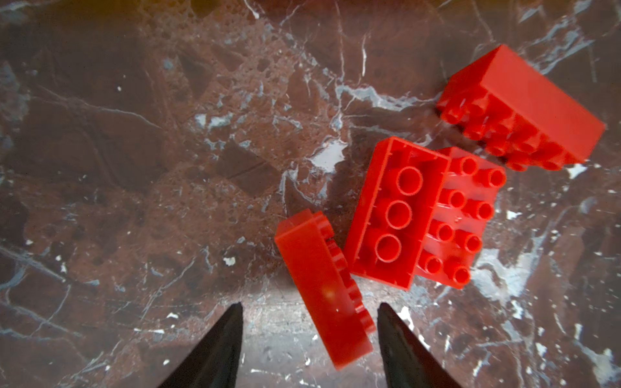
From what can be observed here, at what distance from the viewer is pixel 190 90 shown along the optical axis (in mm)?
114

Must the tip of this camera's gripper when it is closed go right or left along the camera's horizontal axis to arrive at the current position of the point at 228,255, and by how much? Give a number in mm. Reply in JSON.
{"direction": "left", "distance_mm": 45}

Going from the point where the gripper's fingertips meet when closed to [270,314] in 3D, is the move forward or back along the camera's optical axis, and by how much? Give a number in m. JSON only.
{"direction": "forward", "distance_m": 0.030}

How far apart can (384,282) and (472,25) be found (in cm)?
14.4

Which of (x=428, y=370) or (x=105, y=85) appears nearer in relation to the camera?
(x=428, y=370)

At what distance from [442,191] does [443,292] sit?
6.6 cm

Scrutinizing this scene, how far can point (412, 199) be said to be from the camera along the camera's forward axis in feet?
0.360

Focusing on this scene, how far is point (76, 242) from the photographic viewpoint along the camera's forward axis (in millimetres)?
114

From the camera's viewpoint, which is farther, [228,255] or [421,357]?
[228,255]

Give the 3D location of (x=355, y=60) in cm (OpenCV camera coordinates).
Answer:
(2.6, -6.8, 12.0)

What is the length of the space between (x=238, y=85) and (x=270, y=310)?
0.118 meters

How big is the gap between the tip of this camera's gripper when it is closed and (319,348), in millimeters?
50

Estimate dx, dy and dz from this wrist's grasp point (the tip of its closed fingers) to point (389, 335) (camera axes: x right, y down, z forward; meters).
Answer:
(0.030, 0.000, -0.013)

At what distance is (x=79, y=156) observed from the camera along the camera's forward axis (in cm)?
11.1

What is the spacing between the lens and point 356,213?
0.114m

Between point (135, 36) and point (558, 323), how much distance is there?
11.68 inches

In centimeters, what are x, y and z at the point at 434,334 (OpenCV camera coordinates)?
(7.8, 8.3, 13.5)

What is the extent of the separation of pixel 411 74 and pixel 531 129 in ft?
0.203

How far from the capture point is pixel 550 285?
14.0 centimetres

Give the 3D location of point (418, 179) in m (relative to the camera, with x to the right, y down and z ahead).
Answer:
(0.053, -0.006, 0.106)

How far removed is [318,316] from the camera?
3.77 inches

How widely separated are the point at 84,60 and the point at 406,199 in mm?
174

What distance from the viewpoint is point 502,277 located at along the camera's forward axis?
137 mm

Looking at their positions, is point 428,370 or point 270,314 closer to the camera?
point 428,370

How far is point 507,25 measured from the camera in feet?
0.414
